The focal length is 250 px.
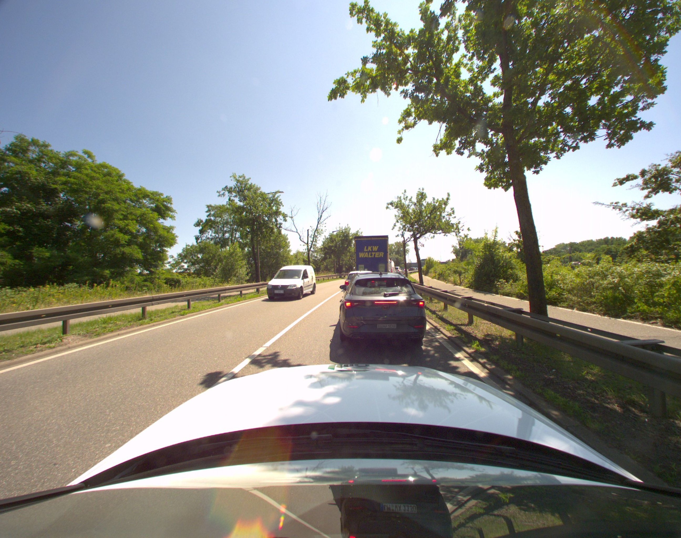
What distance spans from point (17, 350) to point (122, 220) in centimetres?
1874

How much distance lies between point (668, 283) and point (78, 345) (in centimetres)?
1228

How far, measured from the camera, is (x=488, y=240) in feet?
45.0

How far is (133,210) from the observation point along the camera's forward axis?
20.0 metres

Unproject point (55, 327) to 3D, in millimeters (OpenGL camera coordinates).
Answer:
(-8424, -1726, -7411)

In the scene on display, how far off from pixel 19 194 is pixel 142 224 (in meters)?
6.78

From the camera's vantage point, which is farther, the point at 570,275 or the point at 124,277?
the point at 124,277

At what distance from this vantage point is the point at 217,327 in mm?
6757

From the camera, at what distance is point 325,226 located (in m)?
29.4

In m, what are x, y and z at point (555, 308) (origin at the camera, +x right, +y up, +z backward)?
(6.39, -1.22, -7.73)

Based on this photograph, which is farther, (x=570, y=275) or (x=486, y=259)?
(x=486, y=259)

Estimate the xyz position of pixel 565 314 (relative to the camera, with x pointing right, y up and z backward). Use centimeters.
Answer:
(602, -126, -698)

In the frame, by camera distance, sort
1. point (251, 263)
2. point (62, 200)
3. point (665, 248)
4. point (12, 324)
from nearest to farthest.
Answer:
1. point (12, 324)
2. point (665, 248)
3. point (62, 200)
4. point (251, 263)

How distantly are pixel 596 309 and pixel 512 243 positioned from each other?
1391cm

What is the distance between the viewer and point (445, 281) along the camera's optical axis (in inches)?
866

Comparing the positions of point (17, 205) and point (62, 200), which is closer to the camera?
point (17, 205)

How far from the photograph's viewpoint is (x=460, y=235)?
562 inches

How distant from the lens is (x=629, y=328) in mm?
5207

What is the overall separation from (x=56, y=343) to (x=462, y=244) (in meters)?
20.9

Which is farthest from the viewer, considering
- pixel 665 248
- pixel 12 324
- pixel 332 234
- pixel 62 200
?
pixel 332 234

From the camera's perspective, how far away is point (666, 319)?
534 centimetres

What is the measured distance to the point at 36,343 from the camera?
198 inches

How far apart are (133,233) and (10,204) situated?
641 centimetres
